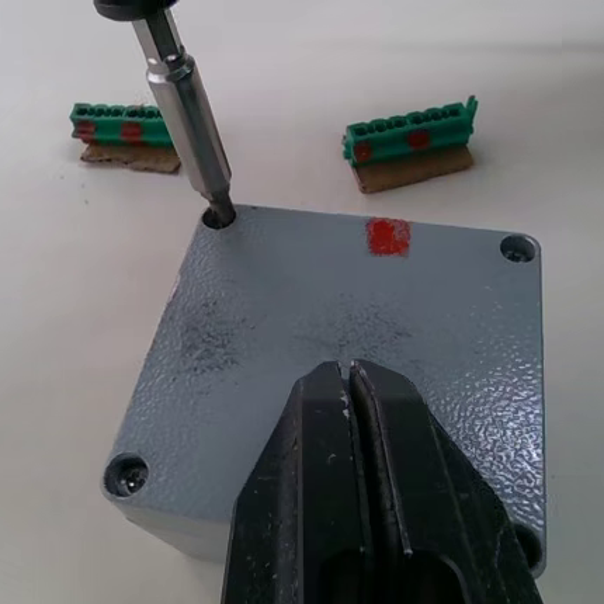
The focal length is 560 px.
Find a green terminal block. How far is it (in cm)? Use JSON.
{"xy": [386, 139], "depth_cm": 17.6}
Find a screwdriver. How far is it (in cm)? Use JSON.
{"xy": [174, 80], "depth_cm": 8.8}
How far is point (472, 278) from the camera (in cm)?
10.6
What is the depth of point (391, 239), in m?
0.111
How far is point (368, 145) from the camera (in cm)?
17.6
